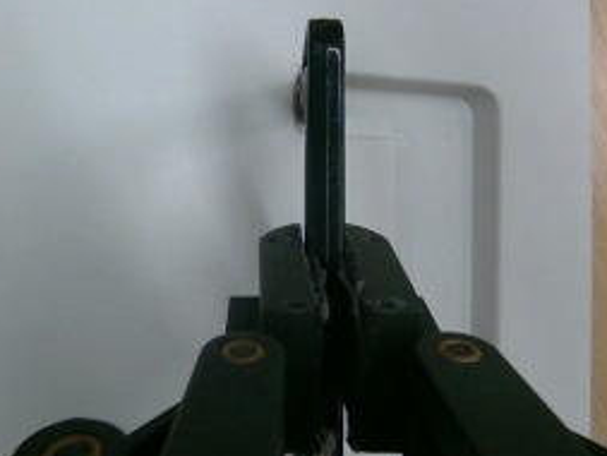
What's the camera's distance to the thin upright handle seen at (322, 135)? Answer in a sentence. -> The thin upright handle seen at (322, 135) is at a depth of 9.5 centimeters.
Of the spot at (529, 210) and the spot at (445, 428), which has the smaller depth? Answer in a sentence. -> Comparing how far the spot at (529, 210) and the spot at (445, 428) are from the camera, the nearer is the spot at (445, 428).
camera distance: the spot at (164, 37) less than the spot at (308, 361)? -> No
What's the camera's distance to the spot at (337, 267)? Answer in a sentence. -> Along the camera's viewing axis, the spot at (337, 267) is 9.6 centimeters out.
